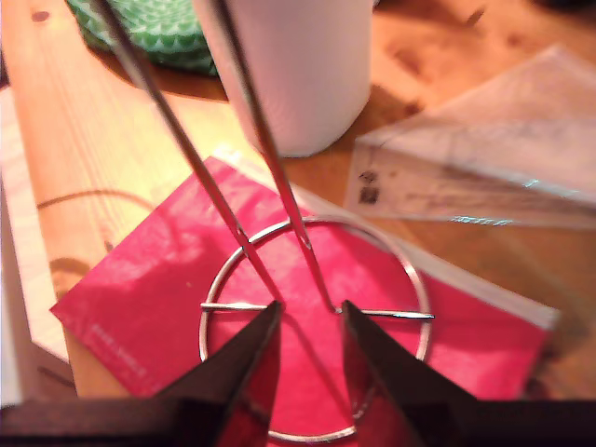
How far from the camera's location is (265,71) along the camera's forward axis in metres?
0.262

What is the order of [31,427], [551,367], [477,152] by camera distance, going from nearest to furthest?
[31,427] → [551,367] → [477,152]

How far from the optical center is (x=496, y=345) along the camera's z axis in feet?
0.739

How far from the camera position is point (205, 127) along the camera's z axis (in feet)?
1.198

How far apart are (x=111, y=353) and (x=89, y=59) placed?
33.8 cm

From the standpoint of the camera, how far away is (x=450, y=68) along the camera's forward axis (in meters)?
0.351

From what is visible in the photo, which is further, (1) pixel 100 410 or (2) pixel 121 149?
(2) pixel 121 149

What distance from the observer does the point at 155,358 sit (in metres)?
0.257

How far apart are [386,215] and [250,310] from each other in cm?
11.0

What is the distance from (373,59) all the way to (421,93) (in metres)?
0.062

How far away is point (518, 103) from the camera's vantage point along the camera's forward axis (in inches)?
12.46

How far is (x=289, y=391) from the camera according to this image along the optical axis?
0.233m

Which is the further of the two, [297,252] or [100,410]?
[297,252]

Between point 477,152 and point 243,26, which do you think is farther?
point 477,152

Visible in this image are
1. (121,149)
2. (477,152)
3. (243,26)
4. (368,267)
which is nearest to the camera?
(243,26)

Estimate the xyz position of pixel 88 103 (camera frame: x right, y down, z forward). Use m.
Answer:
(-0.210, -0.118, 0.411)

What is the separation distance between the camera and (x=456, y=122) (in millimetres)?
316

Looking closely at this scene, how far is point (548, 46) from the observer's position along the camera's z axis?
0.345 metres

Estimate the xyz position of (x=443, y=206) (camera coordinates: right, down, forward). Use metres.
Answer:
(0.092, -0.013, 0.280)

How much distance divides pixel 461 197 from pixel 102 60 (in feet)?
1.281

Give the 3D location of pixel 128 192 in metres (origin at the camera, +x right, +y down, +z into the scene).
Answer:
(-0.141, -0.027, 0.339)

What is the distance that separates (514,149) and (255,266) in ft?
0.643

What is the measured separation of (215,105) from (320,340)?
0.236 metres
